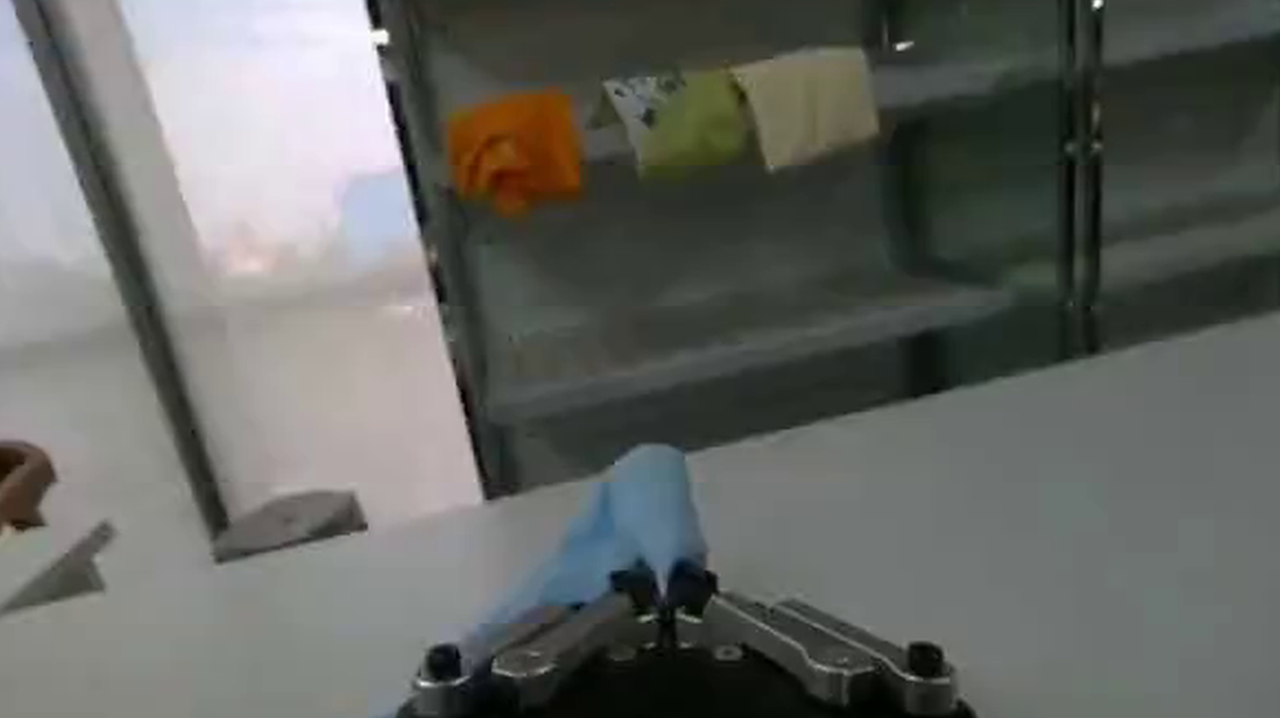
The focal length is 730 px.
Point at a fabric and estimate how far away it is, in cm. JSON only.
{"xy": [807, 89], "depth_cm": 107.8}
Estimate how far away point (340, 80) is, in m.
1.48
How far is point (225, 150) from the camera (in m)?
1.50
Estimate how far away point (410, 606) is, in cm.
45.9
